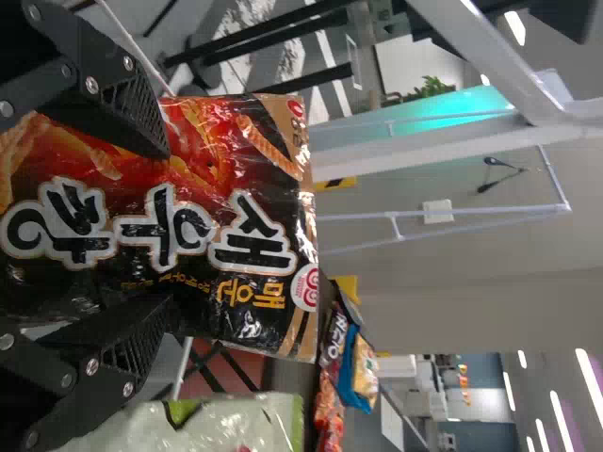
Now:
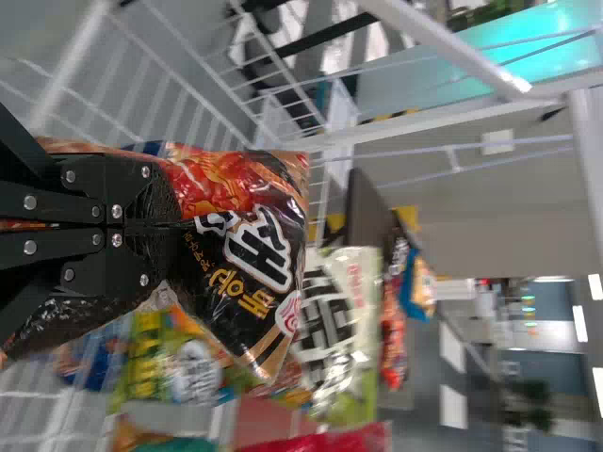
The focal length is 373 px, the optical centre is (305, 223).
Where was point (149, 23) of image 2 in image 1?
hidden
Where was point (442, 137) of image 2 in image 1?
[382, 203]
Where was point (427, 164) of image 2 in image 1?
[367, 231]
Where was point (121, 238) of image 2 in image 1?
moved
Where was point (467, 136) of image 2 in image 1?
[409, 203]
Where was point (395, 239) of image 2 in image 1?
[334, 315]
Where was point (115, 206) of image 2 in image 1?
moved
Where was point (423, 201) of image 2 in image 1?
[363, 271]
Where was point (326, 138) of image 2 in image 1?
hidden
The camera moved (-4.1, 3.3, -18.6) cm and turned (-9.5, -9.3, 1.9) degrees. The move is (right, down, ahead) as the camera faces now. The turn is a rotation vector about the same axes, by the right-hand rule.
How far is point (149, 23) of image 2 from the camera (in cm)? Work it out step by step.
Match in image 1: hidden, so can't triangulate
Estimated depth ~ 150.4 cm
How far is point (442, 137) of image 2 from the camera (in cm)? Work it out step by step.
Match in image 1: (382, 203)
Lens distortion: small
With the camera's turn undone = (382, 203) rotated by (9.5, 9.3, -1.9) degrees = (449, 133)
Disparity in x = 449 - 442 = 7 px, too small to triangulate
Estimated depth ~ 184.1 cm
